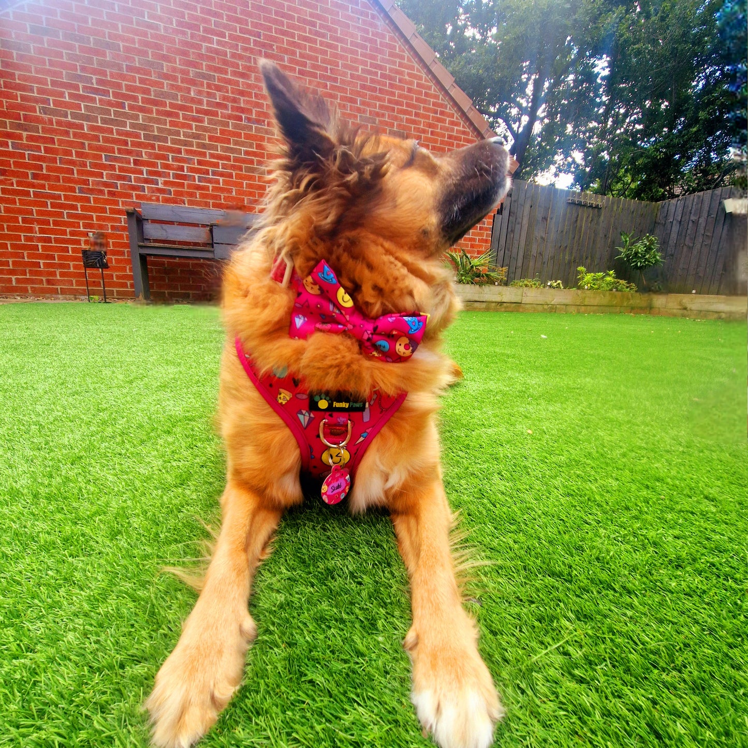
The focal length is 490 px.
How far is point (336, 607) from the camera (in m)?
0.463
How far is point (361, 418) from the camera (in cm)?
56.9
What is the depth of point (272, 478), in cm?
57.0
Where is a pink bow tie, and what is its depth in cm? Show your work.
Position in the image: (346, 318)
Endpoints: (296, 295), (418, 346)
Size in the image = √((418 - 296)² + (346 - 295)²) = 132 px
Physical size ≈ 15.3 cm
Depth = focal length · physical size / size in the image = 490 · 15.3 / 132 = 56.8 cm
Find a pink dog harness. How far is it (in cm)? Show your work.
Position in the image: (336, 413)
Endpoints: (324, 500), (329, 267)
Size in the image = √((329 - 324)² + (500 - 267)²) = 233 px
Physical size ≈ 27.1 cm
Depth = focal length · physical size / size in the image = 490 · 27.1 / 233 = 57.0 cm
